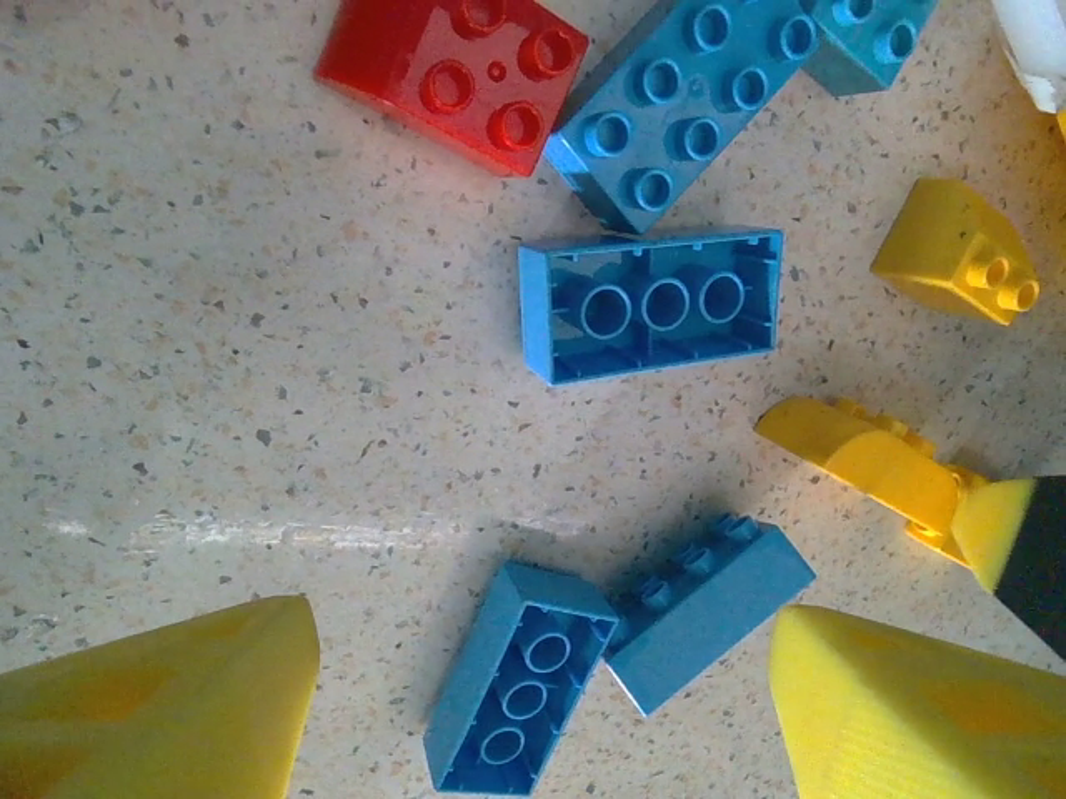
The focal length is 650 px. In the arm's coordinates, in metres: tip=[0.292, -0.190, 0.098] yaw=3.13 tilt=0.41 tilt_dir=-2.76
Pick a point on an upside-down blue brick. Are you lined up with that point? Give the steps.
Upside-down blue brick: at (518, 679)
Where the gripper would land: (419, 434)
Error right in the image ≈ 0.019 m
Error up in the image ≈ -0.067 m
Image right, in the arm's axes = (cos(yaw), sin(yaw)) = (cos(3.13), sin(3.13)) = (-1.000, 0.012)
Image up, in the arm's axes = (-sin(yaw), cos(yaw)) = (-0.012, -1.000)
Move = error right × image right + error up × image up = 0.019 × (-1.000, 0.012) + (-0.067) × (-0.012, -1.000) = (-0.018, 0.067) m
Target = tip + move = (0.292, -0.190) + (-0.018, 0.067) = (0.274, -0.123) m
Length of the move = √((-0.018)² + 0.067²) = 0.069 m
Lined up (within 0.02 m)? 0.069 ≥ 0.02, so no
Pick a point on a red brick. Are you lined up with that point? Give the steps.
Red brick: at (453, 75)
Where the gripper would land: (419, 434)
Error right in the image ≈ 0.008 m
Error up in the image ≈ 0.083 m
Image right, in the arm's axes = (cos(yaw), sin(yaw)) = (cos(3.13), sin(3.13)) = (-1.000, 0.012)
Image up, in the arm's axes = (-sin(yaw), cos(yaw)) = (-0.012, -1.000)
Move = error right × image right + error up × image up = 0.008 × (-1.000, 0.012) + 0.083 × (-0.012, -1.000) = (-0.009, -0.083) m
Target = tip + move = (0.292, -0.190) + (-0.009, -0.083) = (0.283, -0.273) m
Length of the move = √((-0.009)² + (-0.083)²) = 0.083 m
Lined up (within 0.02 m)? 0.083 ≥ 0.02, so no
